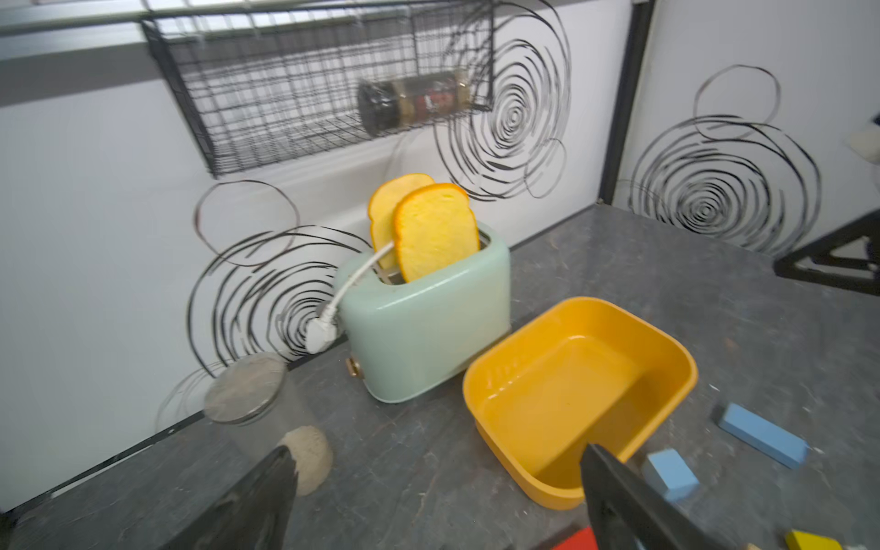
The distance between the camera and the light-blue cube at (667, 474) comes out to 0.29m.
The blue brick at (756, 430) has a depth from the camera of 0.33m.
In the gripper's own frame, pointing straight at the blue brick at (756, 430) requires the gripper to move down.
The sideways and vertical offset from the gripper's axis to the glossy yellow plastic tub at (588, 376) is 0.20m right and 0.21m down.
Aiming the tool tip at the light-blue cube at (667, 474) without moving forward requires 0.22m right and 0.20m down.
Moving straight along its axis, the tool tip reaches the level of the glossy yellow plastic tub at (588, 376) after 0.25m.
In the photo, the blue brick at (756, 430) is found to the right of the gripper.
